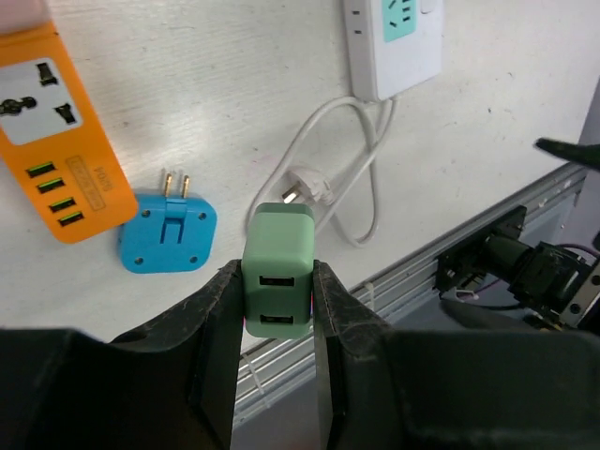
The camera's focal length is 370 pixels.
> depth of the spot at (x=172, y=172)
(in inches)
In this image, the depth of the spot at (x=172, y=172) is roughly 10.2 inches.
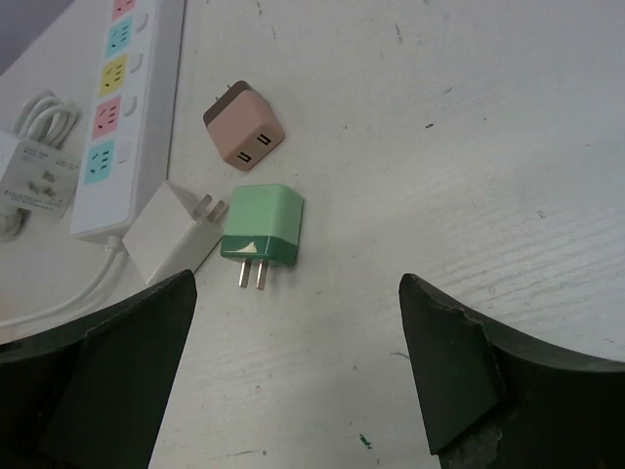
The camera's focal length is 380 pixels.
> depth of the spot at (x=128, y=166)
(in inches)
In this image, the depth of the spot at (x=128, y=166) is roughly 11.4 inches.
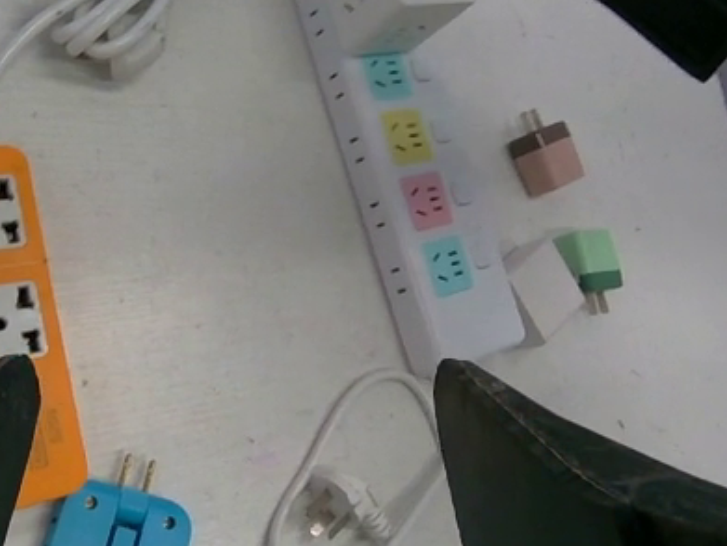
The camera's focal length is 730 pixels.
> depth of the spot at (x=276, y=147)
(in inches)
In this image, the depth of the spot at (x=276, y=147) is roughly 17.2 inches.
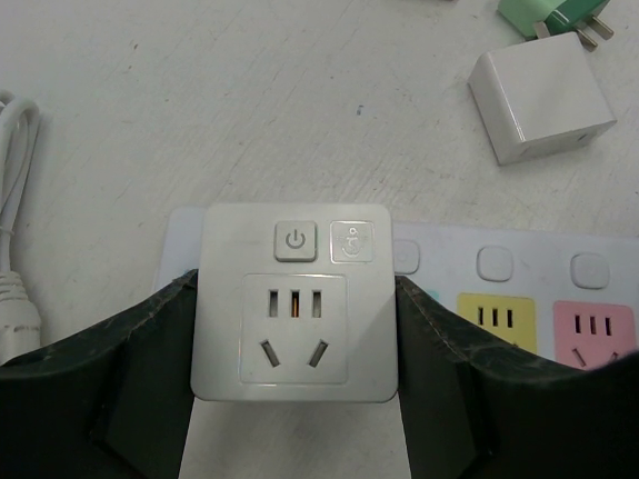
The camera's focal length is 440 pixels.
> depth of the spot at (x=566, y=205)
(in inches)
In this image, the depth of the spot at (x=566, y=205) is roughly 9.4 inches.
